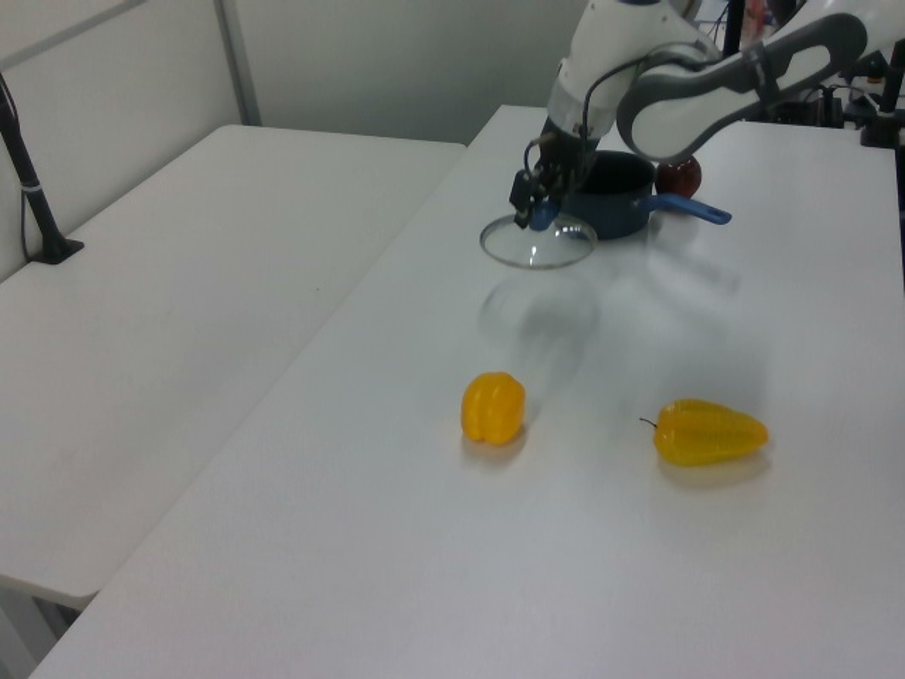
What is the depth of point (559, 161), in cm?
111.1
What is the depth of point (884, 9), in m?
0.837
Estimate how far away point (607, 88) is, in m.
1.018
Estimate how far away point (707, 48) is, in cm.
98.3
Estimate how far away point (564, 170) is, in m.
1.159
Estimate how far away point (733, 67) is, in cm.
88.3
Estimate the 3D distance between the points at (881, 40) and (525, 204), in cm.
45.7
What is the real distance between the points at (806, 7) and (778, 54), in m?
0.054
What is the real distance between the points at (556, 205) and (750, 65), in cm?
40.1
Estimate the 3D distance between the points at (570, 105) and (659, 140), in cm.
15.0
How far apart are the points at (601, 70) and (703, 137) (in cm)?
14.8
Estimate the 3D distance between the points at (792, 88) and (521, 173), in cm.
35.6
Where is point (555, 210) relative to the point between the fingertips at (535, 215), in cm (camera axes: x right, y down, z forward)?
3.0, -1.0, 1.1
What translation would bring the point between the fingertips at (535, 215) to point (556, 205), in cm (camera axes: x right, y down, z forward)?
3.1, -1.5, 0.5
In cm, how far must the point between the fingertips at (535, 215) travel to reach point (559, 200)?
4.0
